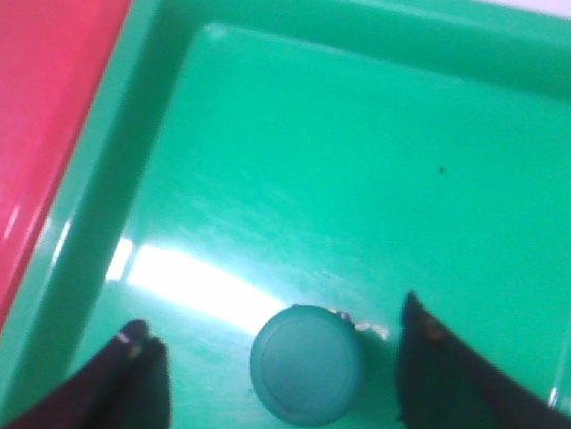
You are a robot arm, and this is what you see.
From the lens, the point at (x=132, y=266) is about 261 mm away.
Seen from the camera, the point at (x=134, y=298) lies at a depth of 257 mm.
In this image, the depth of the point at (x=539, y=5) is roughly 270 mm.
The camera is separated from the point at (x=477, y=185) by 254 mm.
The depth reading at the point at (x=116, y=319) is 256 mm.
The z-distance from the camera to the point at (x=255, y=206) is 263 mm.
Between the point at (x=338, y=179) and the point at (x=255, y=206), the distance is 43 mm.
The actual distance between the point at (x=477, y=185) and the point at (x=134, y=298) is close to 173 mm.
